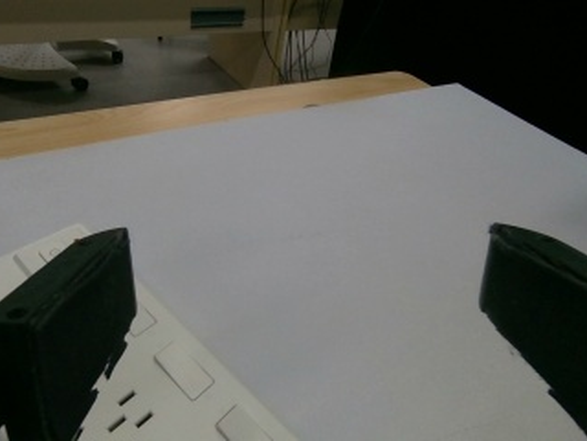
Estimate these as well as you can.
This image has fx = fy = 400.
distance from camera to the power strip at (155, 377) (cm)?

roughly 18.0 cm

Give the depth of the spot at pixel (365, 276) relative to the camera. Report lengths in cm.

roughly 28.9 cm

Which is the far one, the spot at pixel (437, 127) or the spot at pixel (314, 388)?

the spot at pixel (437, 127)

Is it the spot at pixel (523, 146) or the spot at pixel (569, 350) that's closer to the camera?

the spot at pixel (569, 350)

How far does the spot at pixel (545, 179) lie from the point of view of this shot (cm)?

roughly 44.8 cm

